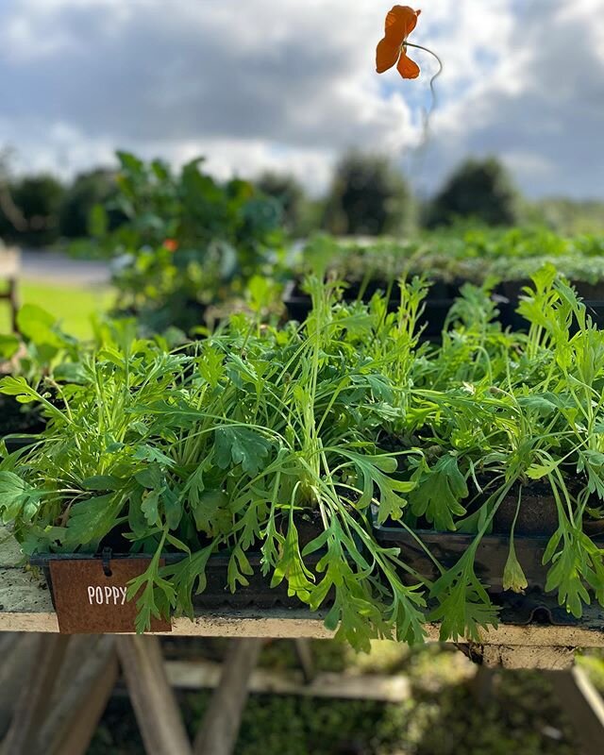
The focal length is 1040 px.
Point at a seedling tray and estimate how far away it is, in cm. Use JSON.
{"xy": [213, 580], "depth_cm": 90.9}
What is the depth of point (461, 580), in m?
0.864
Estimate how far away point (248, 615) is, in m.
0.919
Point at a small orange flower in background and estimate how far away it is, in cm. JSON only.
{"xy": [397, 42], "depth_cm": 97.0}
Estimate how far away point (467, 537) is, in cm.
88.7
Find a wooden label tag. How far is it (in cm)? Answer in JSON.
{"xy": [97, 596], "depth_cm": 90.5}
